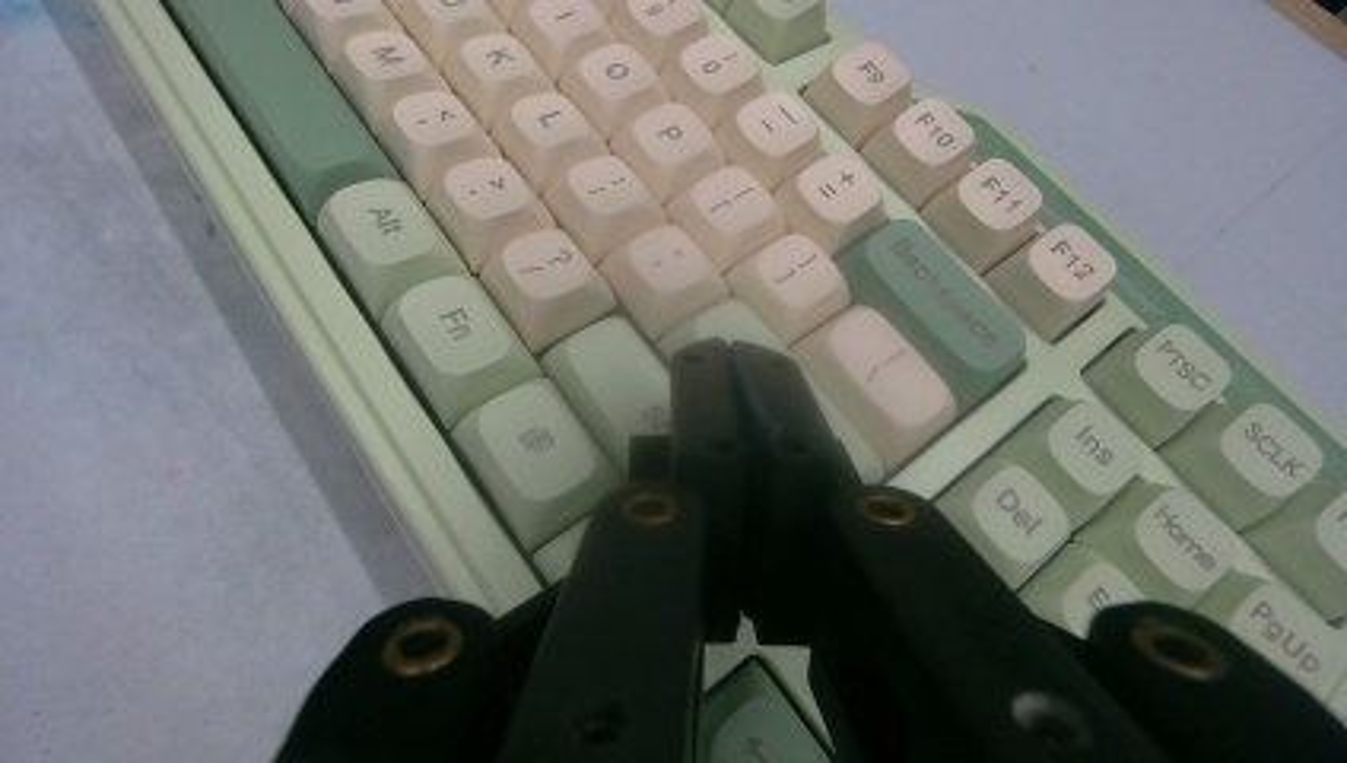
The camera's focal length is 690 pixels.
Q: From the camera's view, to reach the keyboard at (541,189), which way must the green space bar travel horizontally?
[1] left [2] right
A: 2
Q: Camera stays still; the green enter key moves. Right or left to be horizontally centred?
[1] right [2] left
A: 2
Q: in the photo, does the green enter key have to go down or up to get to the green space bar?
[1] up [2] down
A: 1
